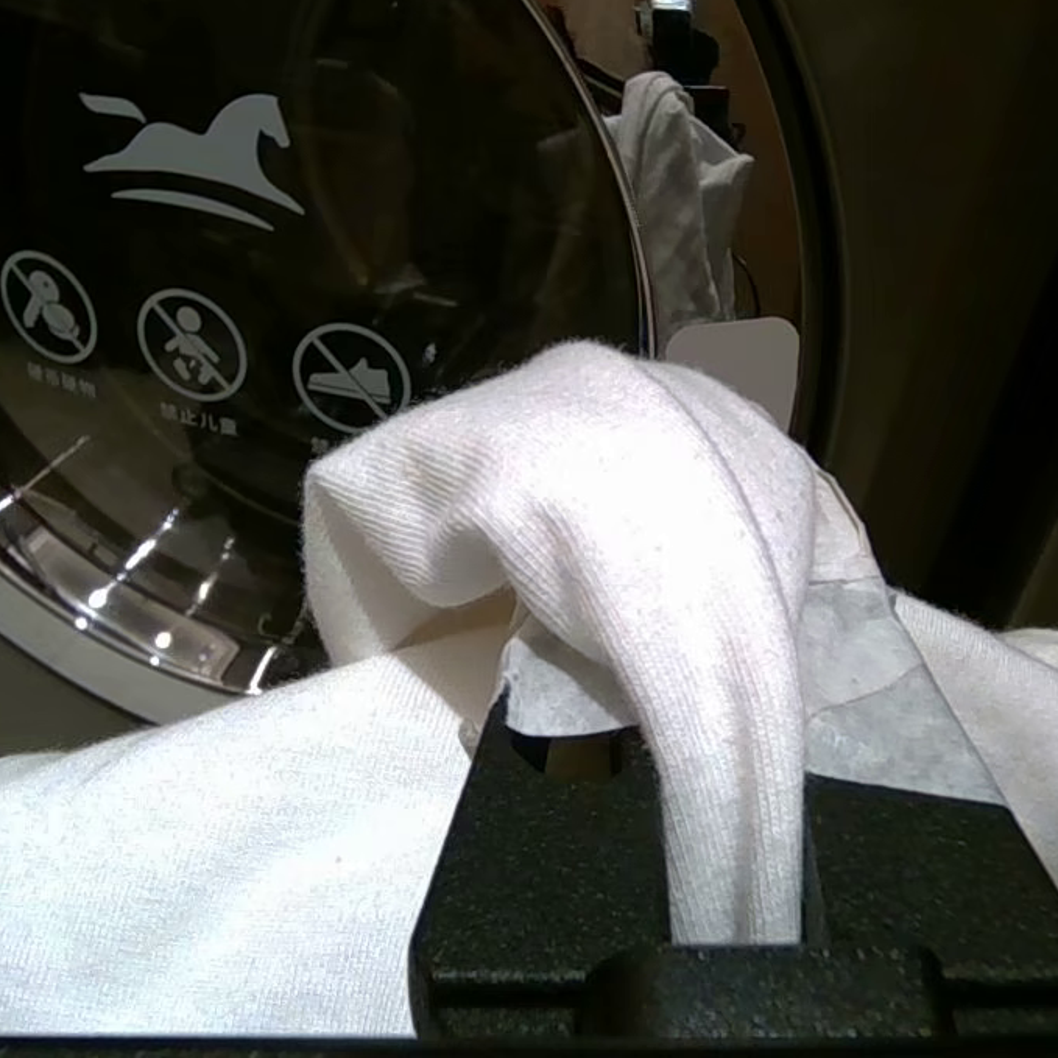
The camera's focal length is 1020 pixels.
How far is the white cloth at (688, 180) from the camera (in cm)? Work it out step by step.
True size ≈ 8.8 cm
Edges: (662, 73), (722, 320)
Apparent size = √((722 - 662)² + (320 - 73)²) = 254 px
Depth = focal length × true size / apparent size = 1020 × 8.8 / 254 = 35.3 cm
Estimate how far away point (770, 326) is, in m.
0.375
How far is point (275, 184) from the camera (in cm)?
39.7
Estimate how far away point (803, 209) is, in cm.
35.0
